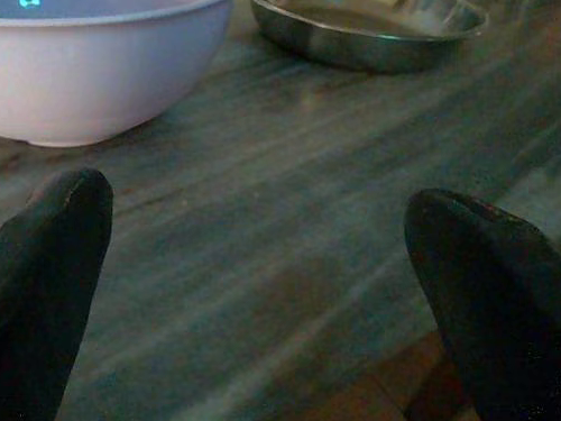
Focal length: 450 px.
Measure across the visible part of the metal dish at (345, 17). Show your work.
Physical span ≈ 13.2 cm
Opposite edges: (252, 1), (467, 38)
Apparent span = √((467 − 252)² + (38 − 1)²) = 218 px
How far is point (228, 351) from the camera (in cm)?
12.7
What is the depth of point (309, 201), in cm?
18.6
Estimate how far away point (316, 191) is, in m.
0.191
